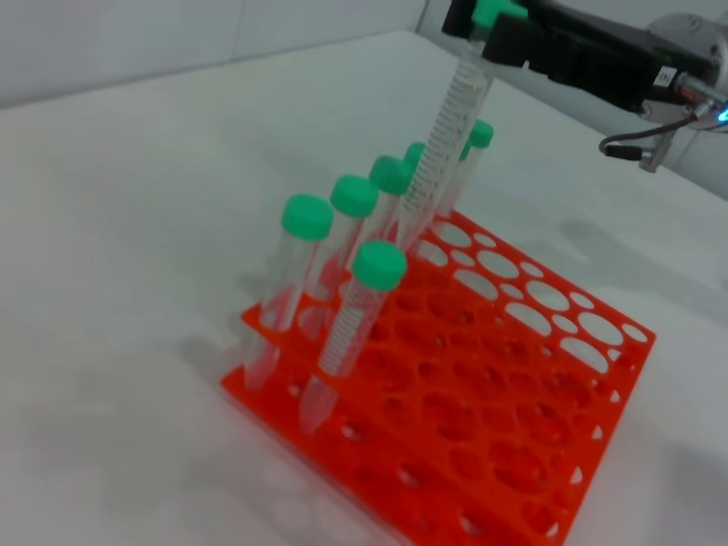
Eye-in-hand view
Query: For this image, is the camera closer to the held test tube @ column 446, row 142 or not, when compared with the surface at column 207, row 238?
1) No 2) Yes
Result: 2
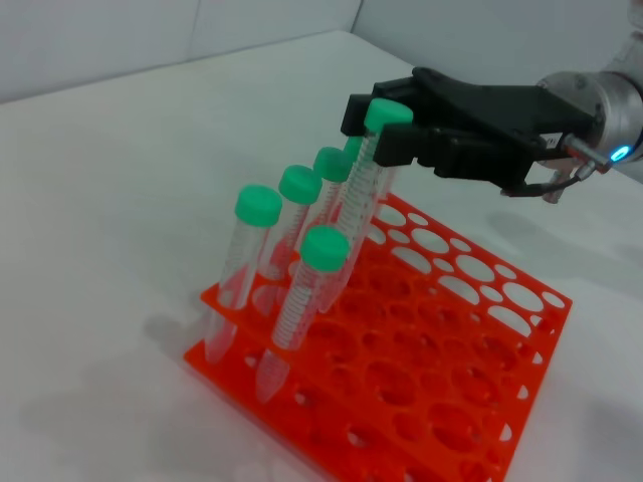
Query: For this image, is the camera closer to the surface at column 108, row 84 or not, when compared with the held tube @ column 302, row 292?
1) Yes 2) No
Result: 2
